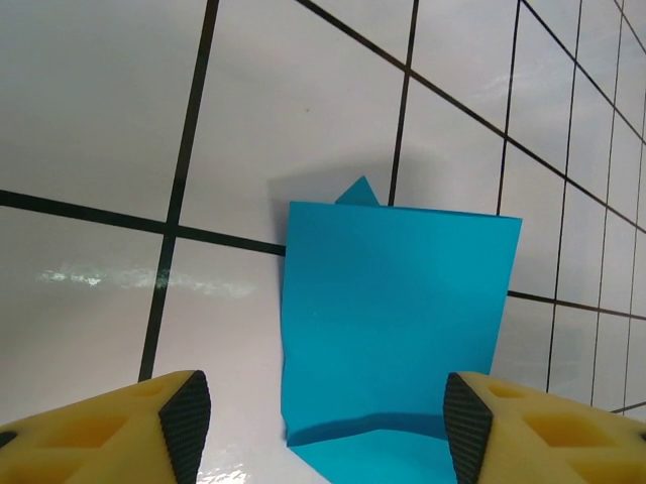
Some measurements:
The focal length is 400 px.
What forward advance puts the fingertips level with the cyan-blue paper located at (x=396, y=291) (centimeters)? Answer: 7
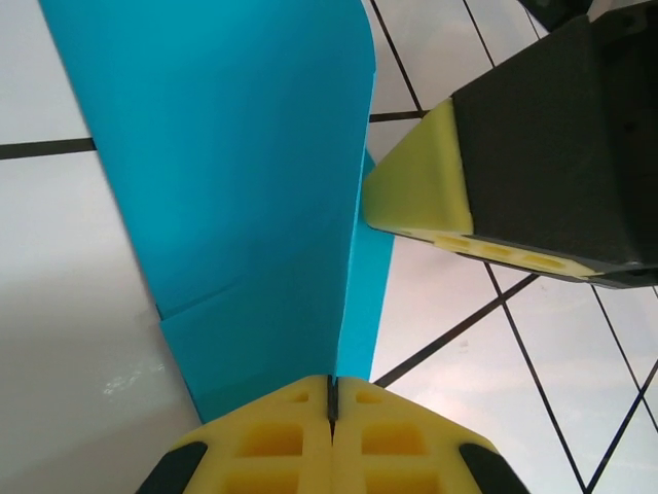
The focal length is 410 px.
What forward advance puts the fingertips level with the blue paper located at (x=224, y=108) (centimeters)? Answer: 6
